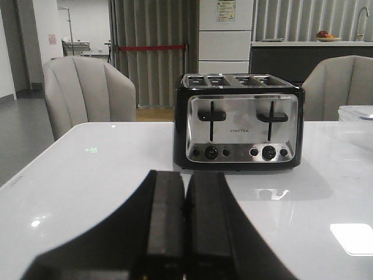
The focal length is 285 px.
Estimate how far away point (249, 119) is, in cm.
56.0
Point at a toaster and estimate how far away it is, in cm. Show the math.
Location: (239, 122)
Endpoints: (174, 122), (303, 122)
Span in the image = 303 - 174 = 129 px
Real span ≈ 25.4 cm
Depth = focal length × real span / span in the image = 285 × 25.4 / 129 = 56.1 cm
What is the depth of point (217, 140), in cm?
57.2
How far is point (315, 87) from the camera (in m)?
1.71
